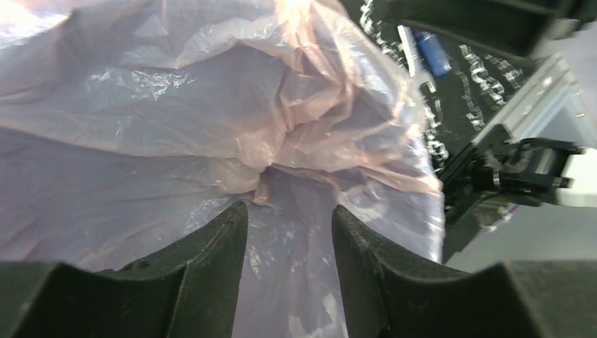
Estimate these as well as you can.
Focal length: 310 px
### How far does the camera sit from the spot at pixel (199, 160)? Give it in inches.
11.4

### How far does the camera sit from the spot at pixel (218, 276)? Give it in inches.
3.7

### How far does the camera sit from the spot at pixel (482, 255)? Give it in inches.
21.1

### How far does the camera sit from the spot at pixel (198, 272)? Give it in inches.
2.9

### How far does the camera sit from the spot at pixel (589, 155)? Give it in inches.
14.4

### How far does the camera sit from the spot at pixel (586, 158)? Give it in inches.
14.5

